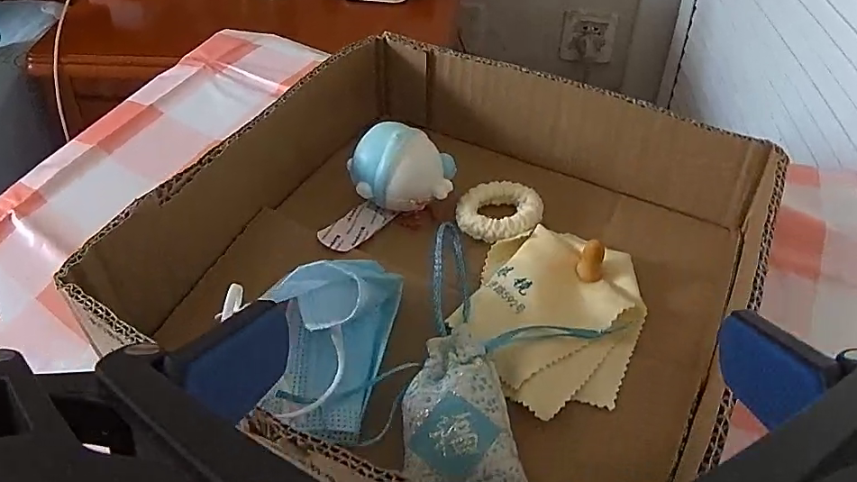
If a robot cleared objects in order of distance from the camera, nearest first, would the blue face mask be cleared before the toy?
yes
If the camera may only move in a straight line, which of the toy or the blue face mask is the shorter trip to bump?
the blue face mask
